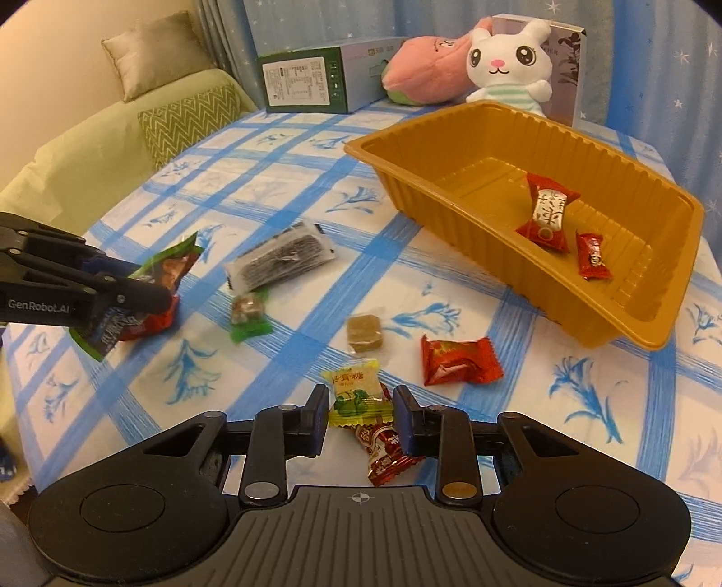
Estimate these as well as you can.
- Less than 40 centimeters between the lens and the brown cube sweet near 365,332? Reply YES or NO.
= YES.
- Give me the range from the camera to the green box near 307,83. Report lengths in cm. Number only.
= 49.4
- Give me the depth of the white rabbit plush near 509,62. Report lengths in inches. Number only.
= 12.0
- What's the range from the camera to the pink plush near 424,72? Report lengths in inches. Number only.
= 16.9
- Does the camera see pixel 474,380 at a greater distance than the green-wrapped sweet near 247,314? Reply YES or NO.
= NO.
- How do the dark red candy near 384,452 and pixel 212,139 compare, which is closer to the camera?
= dark red candy near 384,452
